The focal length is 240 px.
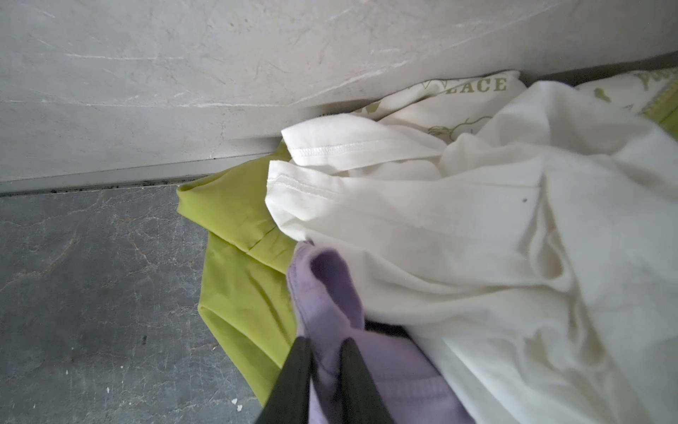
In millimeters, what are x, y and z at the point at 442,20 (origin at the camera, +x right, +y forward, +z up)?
(69, 140, 106)

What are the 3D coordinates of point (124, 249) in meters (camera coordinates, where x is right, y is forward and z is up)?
(-0.257, 0.305, -0.045)

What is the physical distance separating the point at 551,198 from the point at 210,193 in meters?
0.199

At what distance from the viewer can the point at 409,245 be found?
4.62 inches

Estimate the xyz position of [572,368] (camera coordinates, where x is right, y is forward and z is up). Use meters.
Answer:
(0.092, 0.088, -0.054)

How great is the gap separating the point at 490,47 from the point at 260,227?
19.5cm

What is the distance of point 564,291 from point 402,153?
101 mm

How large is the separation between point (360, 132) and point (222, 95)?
0.417 feet

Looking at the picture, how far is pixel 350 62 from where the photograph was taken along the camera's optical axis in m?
0.170

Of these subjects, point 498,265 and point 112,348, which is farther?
point 112,348

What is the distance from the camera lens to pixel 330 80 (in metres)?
0.186

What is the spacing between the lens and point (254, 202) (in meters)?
0.189

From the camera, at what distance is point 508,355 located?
0.095 meters

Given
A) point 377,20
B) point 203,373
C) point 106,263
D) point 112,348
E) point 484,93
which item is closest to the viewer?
point 377,20

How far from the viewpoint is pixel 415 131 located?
17.1 centimetres

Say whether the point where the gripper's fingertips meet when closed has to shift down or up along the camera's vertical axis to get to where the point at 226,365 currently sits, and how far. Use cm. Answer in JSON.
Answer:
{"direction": "down", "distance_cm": 9.0}

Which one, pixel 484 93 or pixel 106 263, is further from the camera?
pixel 106 263

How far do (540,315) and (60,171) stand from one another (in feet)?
1.928

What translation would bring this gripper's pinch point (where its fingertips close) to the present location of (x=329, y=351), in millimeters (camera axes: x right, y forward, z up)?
(2, -12, 6)

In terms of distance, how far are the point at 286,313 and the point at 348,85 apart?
170mm

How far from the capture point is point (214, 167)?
1.004ft

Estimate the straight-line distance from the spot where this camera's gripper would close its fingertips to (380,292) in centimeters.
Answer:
3.9

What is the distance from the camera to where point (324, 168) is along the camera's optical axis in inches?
6.87

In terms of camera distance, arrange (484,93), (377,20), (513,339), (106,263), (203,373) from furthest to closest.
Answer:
(106,263) → (203,373) → (484,93) → (377,20) → (513,339)

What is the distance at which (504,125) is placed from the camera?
0.141 m

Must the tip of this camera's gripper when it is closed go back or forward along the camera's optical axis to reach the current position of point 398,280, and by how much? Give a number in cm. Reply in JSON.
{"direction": "forward", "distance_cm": 2.1}

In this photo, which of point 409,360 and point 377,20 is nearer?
point 409,360
